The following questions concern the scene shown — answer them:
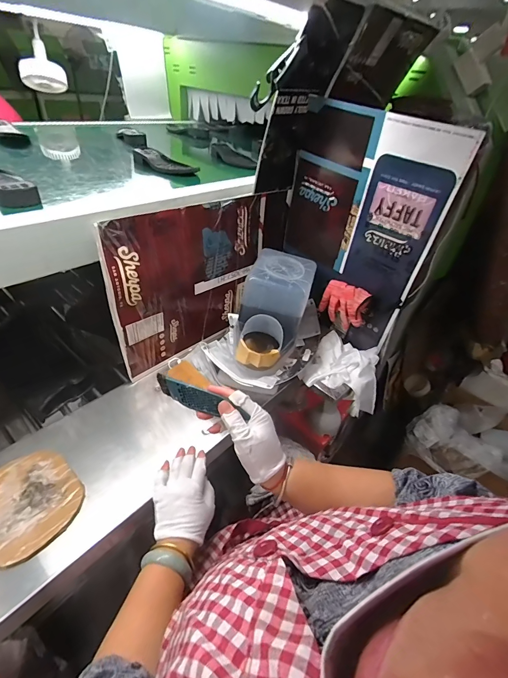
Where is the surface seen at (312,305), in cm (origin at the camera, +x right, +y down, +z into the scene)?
(15.0, -8.6, 85.7)

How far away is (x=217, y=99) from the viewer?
1.314 meters

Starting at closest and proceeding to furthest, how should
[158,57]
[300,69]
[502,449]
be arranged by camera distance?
1. [300,69]
2. [502,449]
3. [158,57]

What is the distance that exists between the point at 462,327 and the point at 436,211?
71.7 centimetres

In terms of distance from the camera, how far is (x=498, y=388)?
1.145 m

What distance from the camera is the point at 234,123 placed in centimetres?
130.0

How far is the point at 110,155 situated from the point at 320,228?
1.165m

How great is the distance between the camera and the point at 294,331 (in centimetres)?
72.1

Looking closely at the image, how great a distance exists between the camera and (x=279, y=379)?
2.187ft

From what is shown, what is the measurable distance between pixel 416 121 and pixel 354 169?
122mm

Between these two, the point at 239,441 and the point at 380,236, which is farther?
the point at 380,236

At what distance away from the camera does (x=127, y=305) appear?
0.598 m

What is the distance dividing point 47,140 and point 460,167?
1463 mm

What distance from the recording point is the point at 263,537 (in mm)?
336

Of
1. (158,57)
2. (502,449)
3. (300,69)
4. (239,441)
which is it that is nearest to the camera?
(239,441)

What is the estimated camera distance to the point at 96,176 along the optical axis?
2.202ft

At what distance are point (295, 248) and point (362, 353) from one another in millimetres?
299

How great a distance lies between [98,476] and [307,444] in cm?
54.5

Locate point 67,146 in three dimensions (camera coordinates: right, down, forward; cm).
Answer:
(-75.5, -77.9, 134.4)

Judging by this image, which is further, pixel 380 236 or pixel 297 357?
pixel 297 357

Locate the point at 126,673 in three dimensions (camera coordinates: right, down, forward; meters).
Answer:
(-0.121, 0.316, 0.315)

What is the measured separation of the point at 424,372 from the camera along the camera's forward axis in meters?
1.307

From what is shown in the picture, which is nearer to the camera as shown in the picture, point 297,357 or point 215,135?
point 297,357
